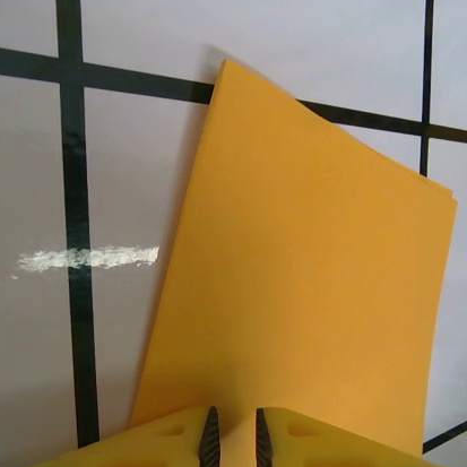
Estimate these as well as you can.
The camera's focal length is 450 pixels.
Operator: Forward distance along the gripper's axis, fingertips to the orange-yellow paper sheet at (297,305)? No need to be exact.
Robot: About 2cm.
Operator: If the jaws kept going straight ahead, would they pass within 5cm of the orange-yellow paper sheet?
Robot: Yes.
